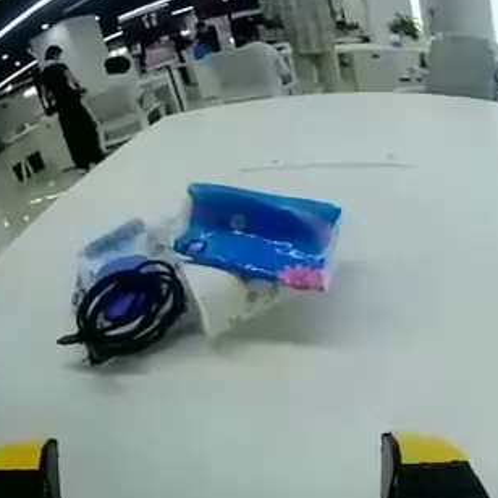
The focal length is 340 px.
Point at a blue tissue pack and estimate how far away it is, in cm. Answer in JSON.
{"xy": [278, 238], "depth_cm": 26.9}
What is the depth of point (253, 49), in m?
1.84
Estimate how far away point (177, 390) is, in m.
0.26
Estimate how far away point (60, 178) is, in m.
3.64
